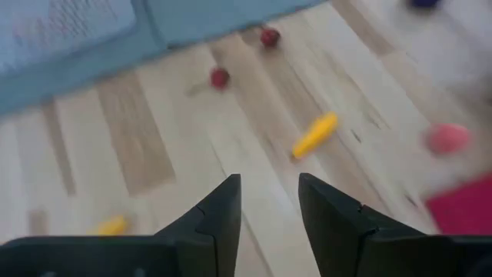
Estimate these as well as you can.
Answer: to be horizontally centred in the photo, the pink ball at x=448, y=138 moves left.
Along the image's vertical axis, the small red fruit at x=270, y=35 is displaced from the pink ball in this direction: up.
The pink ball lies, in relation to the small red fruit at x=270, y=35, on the right side of it in the image.
